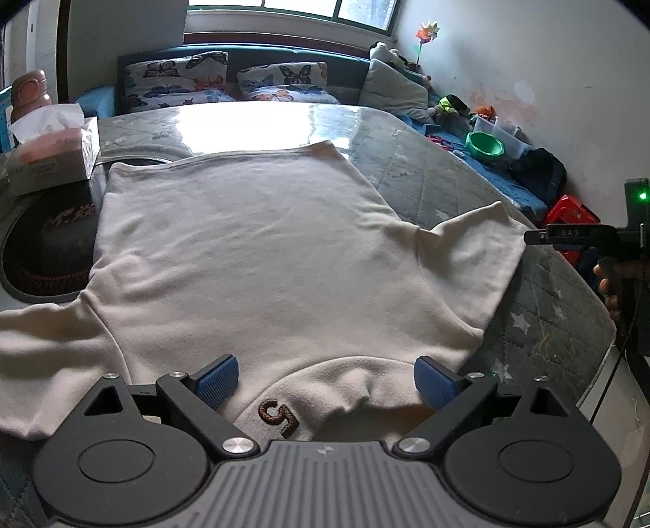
- nearer the camera, pixel 145,89 or pixel 494,180: pixel 145,89
- pixel 139,74 z-depth (m): 1.10
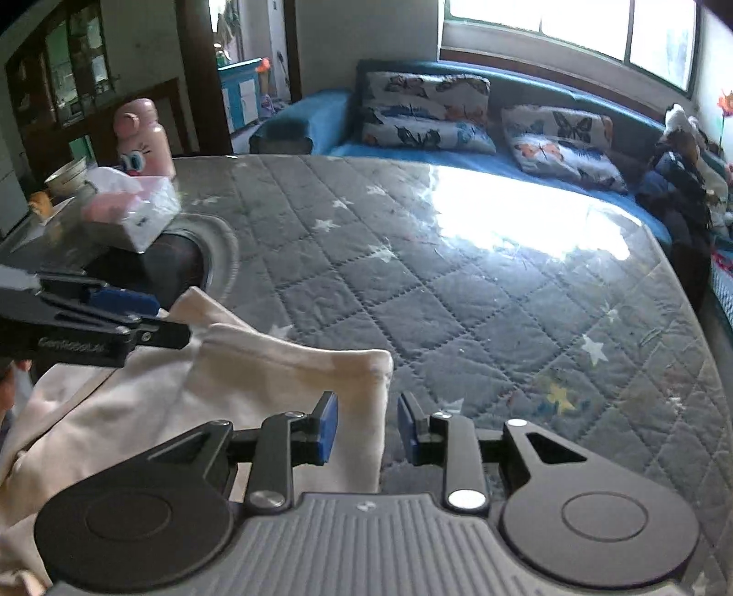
- nearer the camera, pixel 245,118 or pixel 261,405: pixel 261,405
- pixel 628,308 z-depth (m): 0.25
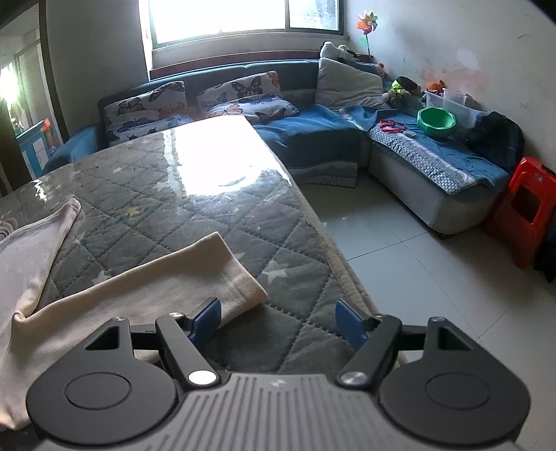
- nearer the camera, pixel 104,52 or pixel 491,310: pixel 491,310
- pixel 240,376 z-depth (m): 0.06
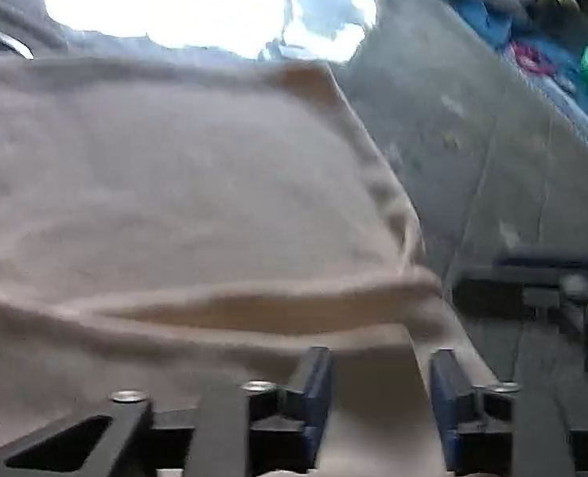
- nearer the camera, pixel 259,347 or pixel 33,447: pixel 33,447
- pixel 457,257 z-depth (m): 0.34
